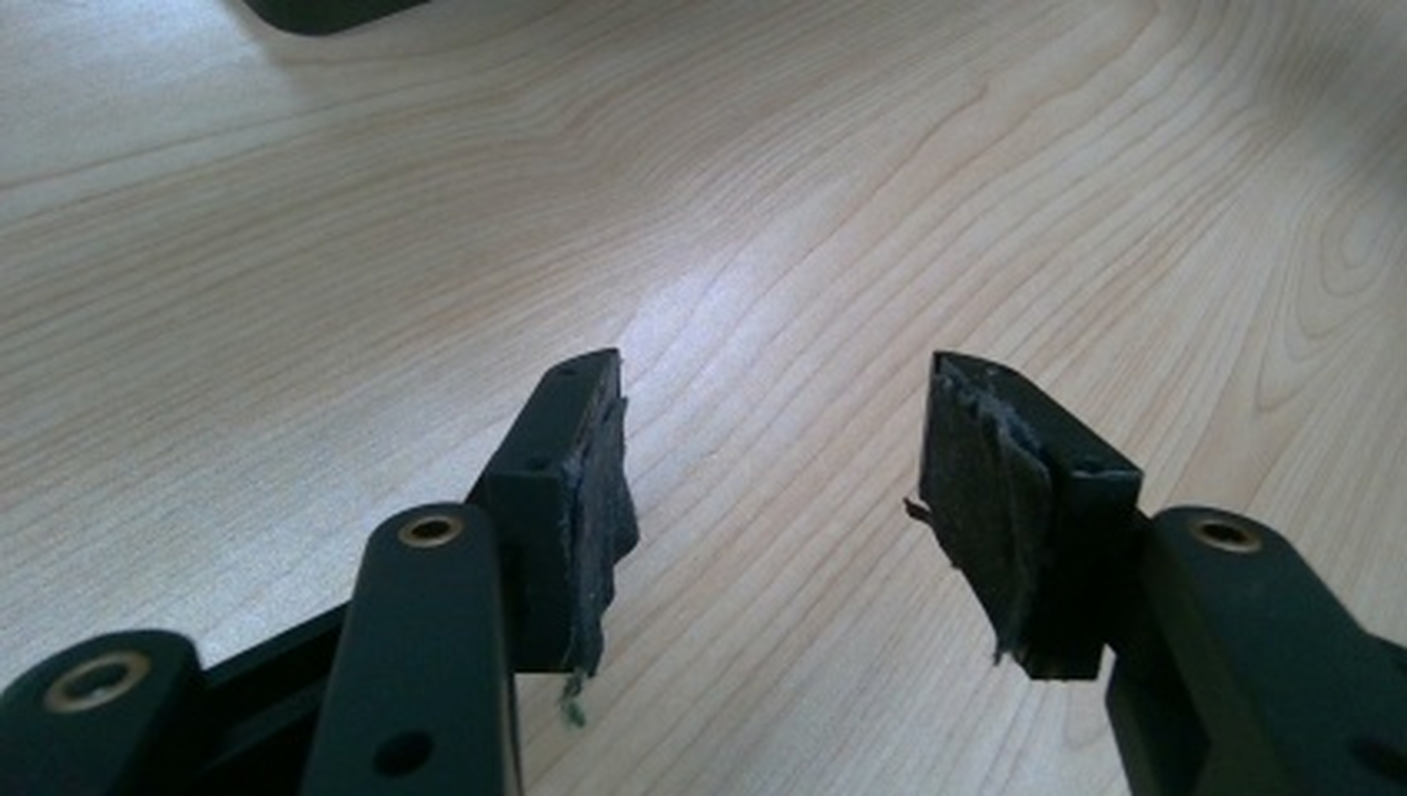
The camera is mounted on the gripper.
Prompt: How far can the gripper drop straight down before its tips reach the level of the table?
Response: 4.1 centimetres

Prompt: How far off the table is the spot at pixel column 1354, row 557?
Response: 0.0 centimetres

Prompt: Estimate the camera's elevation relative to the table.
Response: 13.6 centimetres

